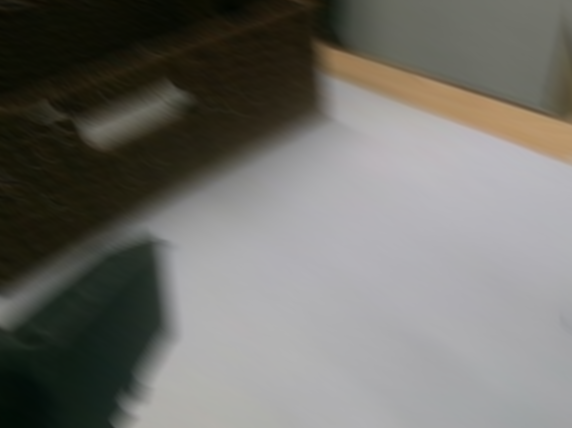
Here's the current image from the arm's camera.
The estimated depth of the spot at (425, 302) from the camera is 0.28 meters.
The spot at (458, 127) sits 0.42 meters from the camera.
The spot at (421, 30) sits 1.61 meters from the camera.
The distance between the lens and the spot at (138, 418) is 0.25 meters.
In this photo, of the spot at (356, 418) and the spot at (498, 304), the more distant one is the spot at (498, 304).
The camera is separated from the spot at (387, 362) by 0.25 meters.
